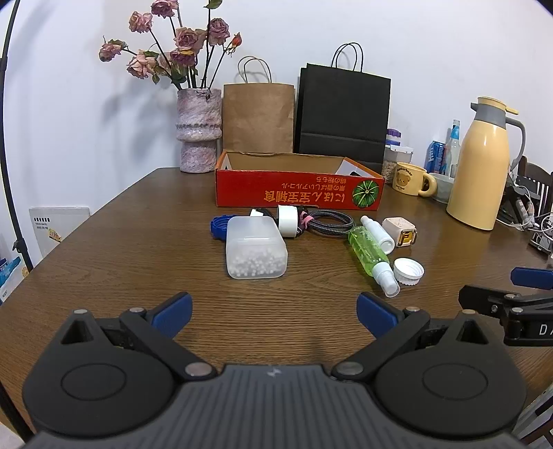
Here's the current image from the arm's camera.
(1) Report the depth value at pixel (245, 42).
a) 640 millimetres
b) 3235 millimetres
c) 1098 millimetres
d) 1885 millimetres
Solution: a
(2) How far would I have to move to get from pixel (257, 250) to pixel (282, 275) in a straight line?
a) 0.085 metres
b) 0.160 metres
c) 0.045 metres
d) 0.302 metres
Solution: c
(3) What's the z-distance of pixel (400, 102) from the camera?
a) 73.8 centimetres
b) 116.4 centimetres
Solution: a
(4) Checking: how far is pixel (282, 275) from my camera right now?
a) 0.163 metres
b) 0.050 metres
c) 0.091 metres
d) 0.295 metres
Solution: d
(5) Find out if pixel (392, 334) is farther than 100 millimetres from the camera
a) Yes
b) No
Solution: b
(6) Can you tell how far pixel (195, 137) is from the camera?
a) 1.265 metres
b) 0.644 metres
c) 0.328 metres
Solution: b
